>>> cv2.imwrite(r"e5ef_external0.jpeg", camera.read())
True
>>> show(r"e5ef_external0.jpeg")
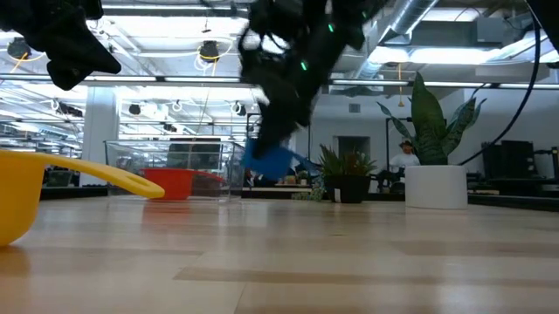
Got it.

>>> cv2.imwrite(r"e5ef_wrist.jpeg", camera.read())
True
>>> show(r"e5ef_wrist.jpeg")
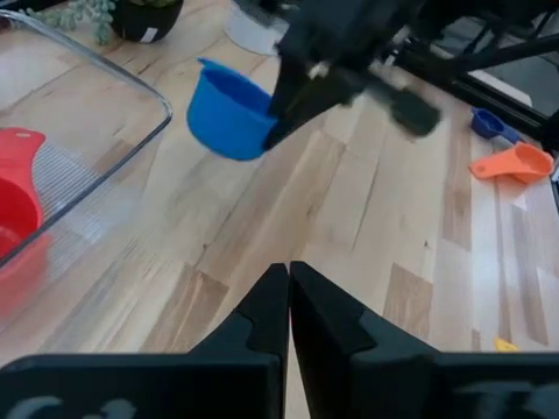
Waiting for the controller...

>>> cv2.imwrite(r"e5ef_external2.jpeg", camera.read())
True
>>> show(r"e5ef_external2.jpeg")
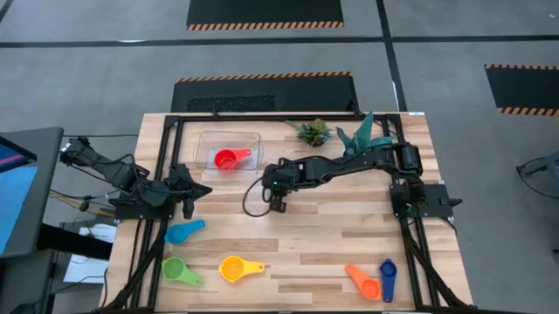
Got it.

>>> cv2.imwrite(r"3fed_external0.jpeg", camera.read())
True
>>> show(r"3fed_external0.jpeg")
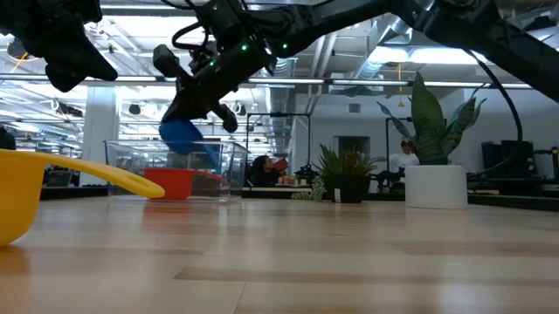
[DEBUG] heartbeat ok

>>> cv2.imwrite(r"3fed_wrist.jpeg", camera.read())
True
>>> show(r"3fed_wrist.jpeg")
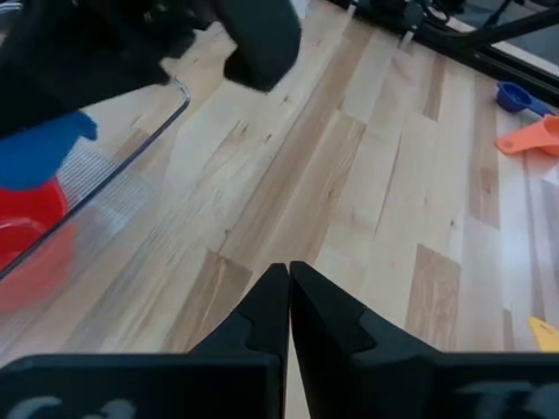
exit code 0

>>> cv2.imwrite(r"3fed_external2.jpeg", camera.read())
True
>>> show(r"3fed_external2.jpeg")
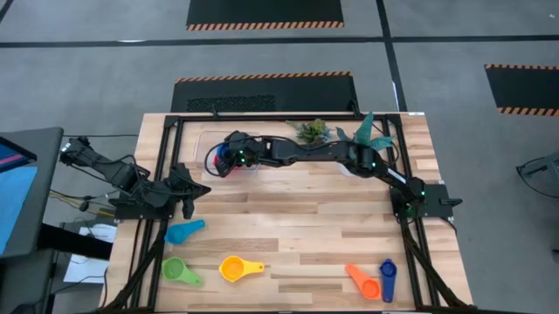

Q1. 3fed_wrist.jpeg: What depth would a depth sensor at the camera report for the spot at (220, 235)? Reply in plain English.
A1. Measured from the camera, the spot at (220, 235) is 31.2 centimetres away.

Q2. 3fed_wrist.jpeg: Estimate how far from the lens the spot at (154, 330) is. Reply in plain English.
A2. From where the picture was taken, the spot at (154, 330) is about 25.1 centimetres away.

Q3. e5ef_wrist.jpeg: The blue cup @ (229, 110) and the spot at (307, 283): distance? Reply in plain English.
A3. As the crow flies, the blue cup @ (229, 110) to the spot at (307, 283) is 20.7 centimetres.

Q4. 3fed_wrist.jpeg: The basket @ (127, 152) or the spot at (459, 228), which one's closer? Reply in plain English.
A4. The spot at (459, 228) and the basket @ (127, 152) differ in depth, and the closer of them is the basket @ (127, 152).

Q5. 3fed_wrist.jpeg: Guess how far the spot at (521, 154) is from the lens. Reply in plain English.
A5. The distance between the lens and the spot at (521, 154) is 53.7 centimetres.

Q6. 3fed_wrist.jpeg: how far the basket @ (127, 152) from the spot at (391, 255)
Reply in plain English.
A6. The segment joining the basket @ (127, 152) and the spot at (391, 255) has a length of 26.1 centimetres.

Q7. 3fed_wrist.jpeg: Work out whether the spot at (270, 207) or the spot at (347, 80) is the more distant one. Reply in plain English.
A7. From the camera's viewpoint, the farther of the spot at (270, 207) and the spot at (347, 80) is the spot at (347, 80).

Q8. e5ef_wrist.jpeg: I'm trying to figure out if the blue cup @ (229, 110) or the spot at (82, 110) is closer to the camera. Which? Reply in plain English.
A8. Between the blue cup @ (229, 110) and the spot at (82, 110), the one closer to the camera is the blue cup @ (229, 110).

